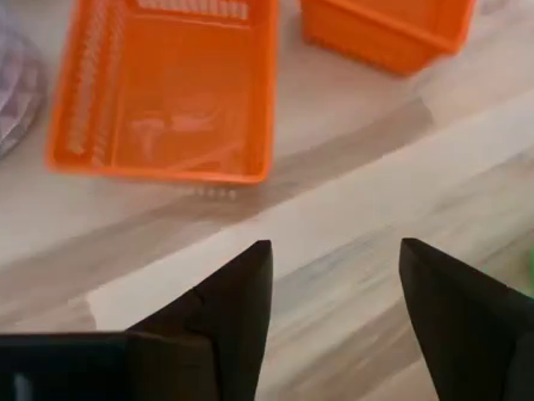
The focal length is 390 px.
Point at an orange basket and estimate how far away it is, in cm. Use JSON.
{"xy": [411, 35], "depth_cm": 24.3}
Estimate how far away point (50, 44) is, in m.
0.264
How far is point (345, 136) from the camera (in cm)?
28.2
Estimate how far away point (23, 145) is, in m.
0.244
